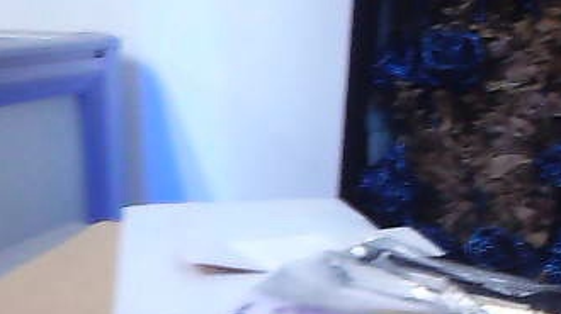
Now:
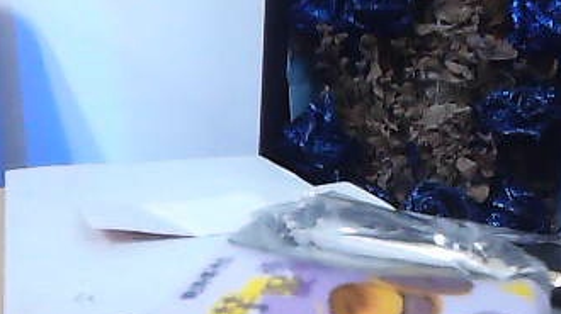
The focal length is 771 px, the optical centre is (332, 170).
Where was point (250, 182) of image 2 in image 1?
[324, 223]
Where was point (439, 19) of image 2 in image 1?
[507, 77]
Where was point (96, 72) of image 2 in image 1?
[206, 115]
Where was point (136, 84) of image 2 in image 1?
[241, 126]
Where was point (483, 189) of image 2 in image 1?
[541, 235]
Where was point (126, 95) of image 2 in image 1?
[232, 136]
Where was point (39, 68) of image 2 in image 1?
[159, 111]
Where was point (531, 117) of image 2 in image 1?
out of view
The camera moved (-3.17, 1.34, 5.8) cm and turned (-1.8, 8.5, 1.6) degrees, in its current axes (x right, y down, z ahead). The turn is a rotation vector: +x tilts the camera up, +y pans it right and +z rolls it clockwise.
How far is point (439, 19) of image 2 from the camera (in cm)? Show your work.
Match in image 1: (507, 77)
Lens distortion: small
Without the rotation = (507, 77) rotated by (1.8, -8.5, -1.6) degrees = (387, 51)
Disparity in x = 387 - 439 = -52 px
Pixels from centre = 387 - 332 = 55 px
Depth = (focal length × move right - pixels from centre × move ahead) / disparity = (771 × (-3.17) - 55 × 5.8) / (-52) = (-2444.07 - 319) / (-52) = -2763.07 / (-52) = 53.1 cm
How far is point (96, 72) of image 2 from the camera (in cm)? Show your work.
Match in image 1: (206, 115)
Lens distortion: small
Without the rotation = (206, 115) rotated by (1.8, -8.5, -1.6) degrees = (82, 93)
Disparity in y = 93 - 72 = 21 px
Pixels from centre = 93 - 170 = -77 px
Depth = (focal length × move down - pixels from centre × move ahead) / disparity = (771 × 1.34 - (-77) × 5.8) / 21 = (1033.14 - (-446.6)) / 21 = 1479.74 / 21 = 70.5 cm
